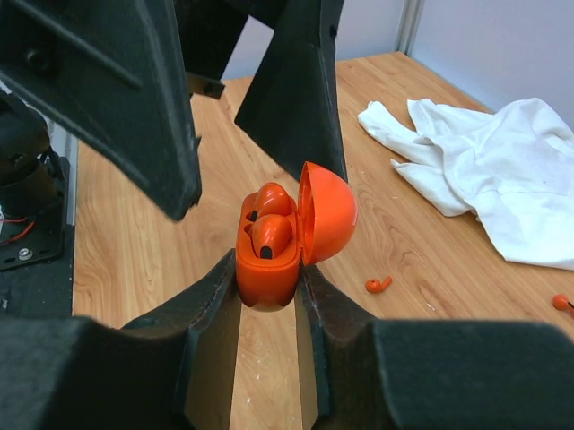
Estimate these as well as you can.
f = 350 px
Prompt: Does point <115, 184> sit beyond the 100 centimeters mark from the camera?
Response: no

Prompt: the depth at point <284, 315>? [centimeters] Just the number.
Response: 35.8

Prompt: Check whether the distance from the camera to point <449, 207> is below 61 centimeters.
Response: yes

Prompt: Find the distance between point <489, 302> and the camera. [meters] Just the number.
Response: 0.368

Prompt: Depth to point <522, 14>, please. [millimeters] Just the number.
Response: 571

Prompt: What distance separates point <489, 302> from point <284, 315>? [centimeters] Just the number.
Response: 21.8

